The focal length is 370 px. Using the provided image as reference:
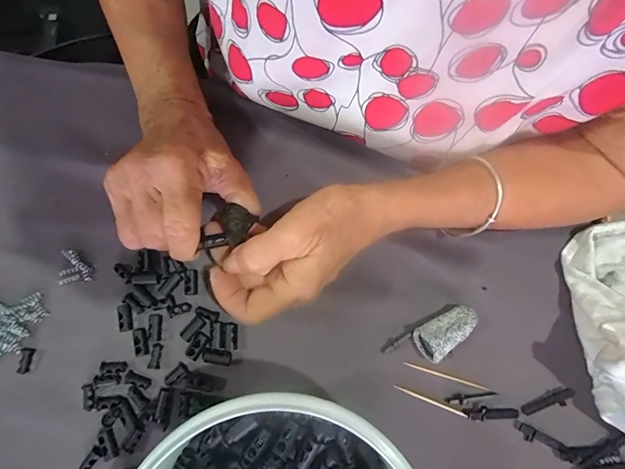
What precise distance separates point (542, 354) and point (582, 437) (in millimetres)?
57

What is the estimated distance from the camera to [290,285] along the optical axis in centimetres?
21.8

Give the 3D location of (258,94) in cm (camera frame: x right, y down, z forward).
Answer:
(-4.0, -10.3, 26.9)

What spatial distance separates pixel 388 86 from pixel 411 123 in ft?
0.104

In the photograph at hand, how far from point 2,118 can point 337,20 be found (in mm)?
301

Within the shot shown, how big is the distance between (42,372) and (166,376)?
87mm

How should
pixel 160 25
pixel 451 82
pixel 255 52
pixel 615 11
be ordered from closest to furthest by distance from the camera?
pixel 615 11, pixel 451 82, pixel 255 52, pixel 160 25

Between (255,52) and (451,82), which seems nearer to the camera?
(451,82)

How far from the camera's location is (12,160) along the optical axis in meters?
0.306

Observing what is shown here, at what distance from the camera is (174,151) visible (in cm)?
21.4

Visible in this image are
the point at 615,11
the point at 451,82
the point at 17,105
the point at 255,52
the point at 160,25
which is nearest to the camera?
the point at 615,11

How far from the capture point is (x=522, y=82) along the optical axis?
0.194m

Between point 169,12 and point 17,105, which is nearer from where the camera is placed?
point 169,12

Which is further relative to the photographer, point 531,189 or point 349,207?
point 531,189

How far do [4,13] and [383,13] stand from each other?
22.47 inches

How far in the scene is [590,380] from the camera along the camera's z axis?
25.8 cm

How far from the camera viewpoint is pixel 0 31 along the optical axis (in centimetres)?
47.2

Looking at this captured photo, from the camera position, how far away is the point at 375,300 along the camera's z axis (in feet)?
0.888

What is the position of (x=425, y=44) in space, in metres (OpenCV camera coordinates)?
(0.059, -0.098, 0.191)

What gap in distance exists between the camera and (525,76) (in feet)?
0.626

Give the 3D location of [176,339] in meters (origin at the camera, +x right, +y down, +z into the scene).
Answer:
(-0.099, 0.076, 0.264)

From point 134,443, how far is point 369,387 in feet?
0.535

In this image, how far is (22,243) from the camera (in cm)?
27.5
